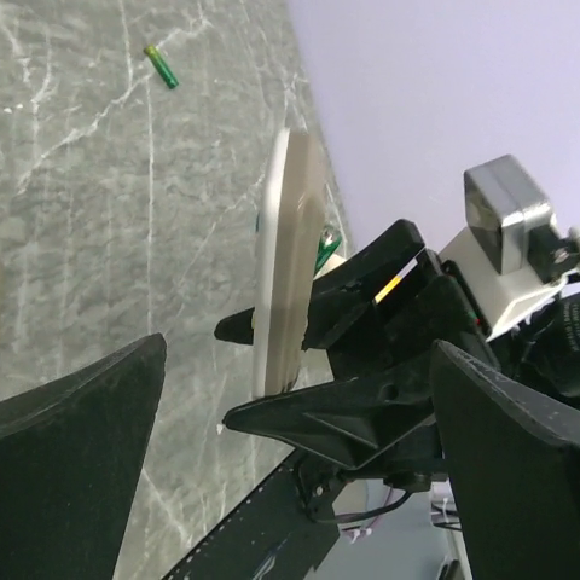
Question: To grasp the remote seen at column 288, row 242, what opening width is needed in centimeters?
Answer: 2.1 centimeters.

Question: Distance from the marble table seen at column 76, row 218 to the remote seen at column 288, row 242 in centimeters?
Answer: 26.8 centimeters.

